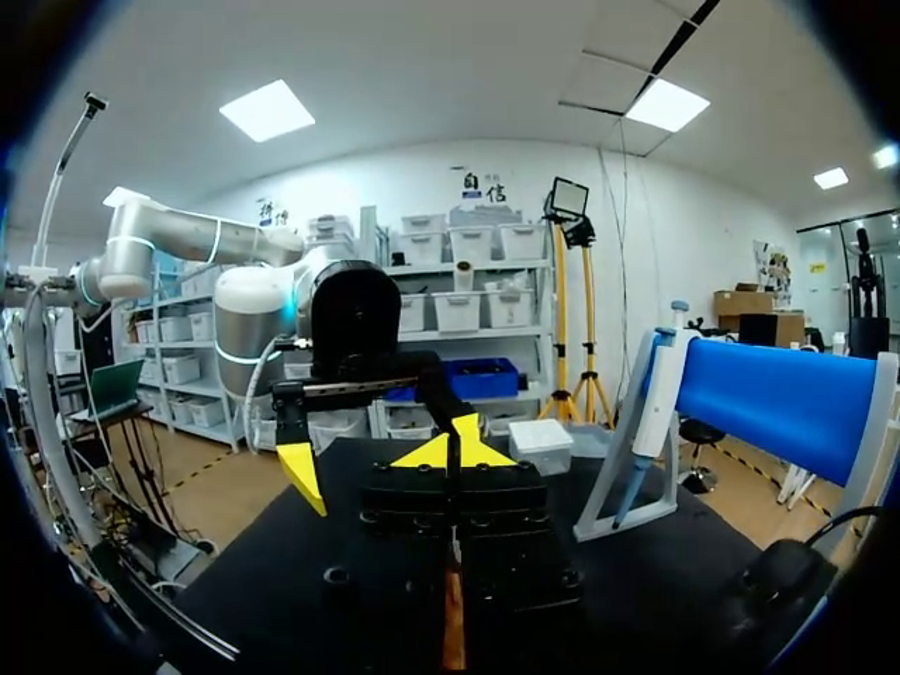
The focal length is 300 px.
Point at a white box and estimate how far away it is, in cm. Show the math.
Location: (457, 310)
Edges: (436, 311), (478, 311)
Apparent span = 478 - 436 = 42 px
True span ≈ 24.8 cm
Distance = focal length * true span / apparent span = 300 * 24.8 / 42 = 177.1 cm
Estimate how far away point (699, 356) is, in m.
0.197
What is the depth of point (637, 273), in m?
2.316
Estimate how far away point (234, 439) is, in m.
1.877
